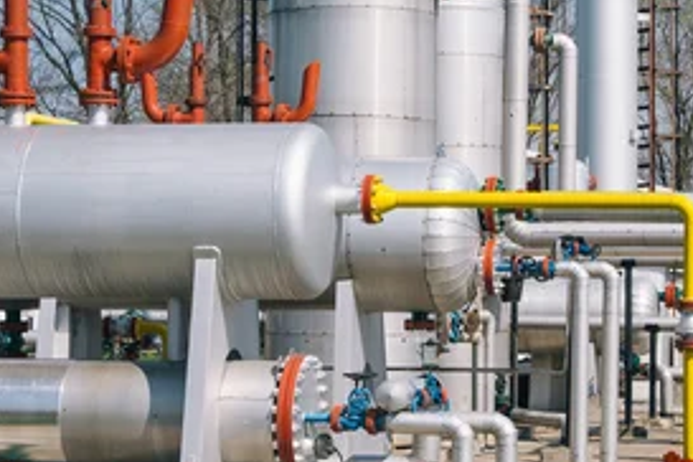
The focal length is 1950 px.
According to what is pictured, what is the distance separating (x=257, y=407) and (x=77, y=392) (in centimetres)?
141

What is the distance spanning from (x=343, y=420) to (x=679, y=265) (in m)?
13.6

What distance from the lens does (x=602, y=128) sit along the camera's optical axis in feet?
113

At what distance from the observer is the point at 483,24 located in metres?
25.7

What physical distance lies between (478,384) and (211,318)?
8.64m

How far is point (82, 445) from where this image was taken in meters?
14.8

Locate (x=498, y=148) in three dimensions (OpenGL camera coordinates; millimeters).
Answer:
(2016, 1092, -25716)

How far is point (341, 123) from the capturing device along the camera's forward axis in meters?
20.2

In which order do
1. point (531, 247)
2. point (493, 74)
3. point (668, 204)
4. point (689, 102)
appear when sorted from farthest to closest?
point (689, 102) → point (493, 74) → point (531, 247) → point (668, 204)

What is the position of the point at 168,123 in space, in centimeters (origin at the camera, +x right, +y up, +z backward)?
(-152, 92, -1663)

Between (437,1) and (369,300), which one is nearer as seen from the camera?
(369,300)

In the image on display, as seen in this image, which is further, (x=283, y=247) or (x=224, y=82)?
(x=224, y=82)

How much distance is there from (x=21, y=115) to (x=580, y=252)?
7041 millimetres

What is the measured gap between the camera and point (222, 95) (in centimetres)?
4123

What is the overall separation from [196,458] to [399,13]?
743 centimetres

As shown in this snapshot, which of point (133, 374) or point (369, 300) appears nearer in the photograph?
point (133, 374)

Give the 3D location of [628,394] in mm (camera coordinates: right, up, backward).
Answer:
(3944, -2291, -27243)

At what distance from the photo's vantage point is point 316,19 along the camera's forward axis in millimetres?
20326

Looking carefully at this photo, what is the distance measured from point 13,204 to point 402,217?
4.10 metres

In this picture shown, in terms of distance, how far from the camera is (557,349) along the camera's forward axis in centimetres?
2793

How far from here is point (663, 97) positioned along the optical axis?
52.9 metres

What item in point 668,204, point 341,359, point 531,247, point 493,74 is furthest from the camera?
point 493,74

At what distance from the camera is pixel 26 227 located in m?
14.7
